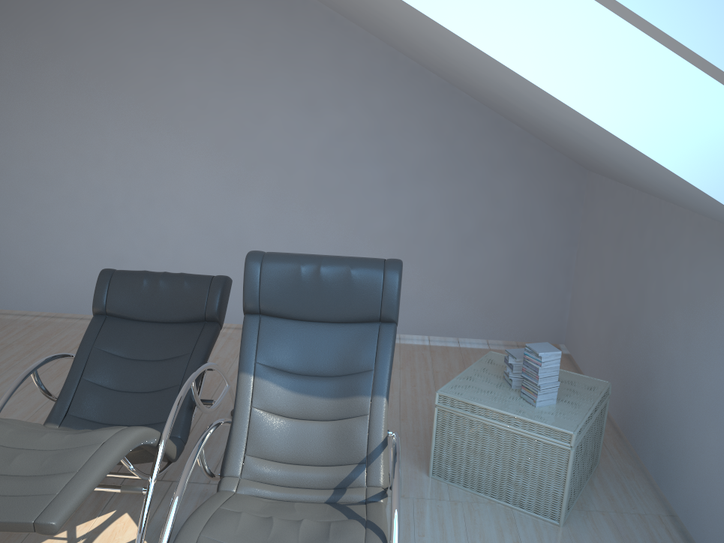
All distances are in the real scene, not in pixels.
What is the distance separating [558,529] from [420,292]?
260 cm

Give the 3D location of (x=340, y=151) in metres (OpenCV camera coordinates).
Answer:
(-0.17, -0.95, 5.27)

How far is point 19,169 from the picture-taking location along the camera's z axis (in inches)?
214

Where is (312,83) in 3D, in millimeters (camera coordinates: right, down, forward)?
(-383, -1453, 5152)

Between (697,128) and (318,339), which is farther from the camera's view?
(318,339)

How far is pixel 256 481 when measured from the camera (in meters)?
2.80

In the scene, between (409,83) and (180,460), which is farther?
(409,83)

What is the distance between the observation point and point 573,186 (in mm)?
5246

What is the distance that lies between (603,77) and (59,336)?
4.61 meters

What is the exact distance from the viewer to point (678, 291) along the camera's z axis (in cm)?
346

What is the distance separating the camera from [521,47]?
7.50 ft

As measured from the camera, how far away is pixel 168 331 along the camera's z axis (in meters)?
3.68

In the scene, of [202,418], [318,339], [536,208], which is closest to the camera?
[318,339]

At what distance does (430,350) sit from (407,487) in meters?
2.00

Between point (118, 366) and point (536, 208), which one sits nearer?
point (118, 366)

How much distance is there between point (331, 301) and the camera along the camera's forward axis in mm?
3074

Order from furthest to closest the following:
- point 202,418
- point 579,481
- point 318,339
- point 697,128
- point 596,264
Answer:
1. point 596,264
2. point 202,418
3. point 579,481
4. point 318,339
5. point 697,128

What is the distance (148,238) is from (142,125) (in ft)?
3.01

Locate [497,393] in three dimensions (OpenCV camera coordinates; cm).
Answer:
(72, 64, 350)

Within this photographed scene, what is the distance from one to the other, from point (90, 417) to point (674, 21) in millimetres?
3136

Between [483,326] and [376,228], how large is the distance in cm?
123

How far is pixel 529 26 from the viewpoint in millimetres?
2268

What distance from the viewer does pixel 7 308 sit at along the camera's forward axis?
577 centimetres
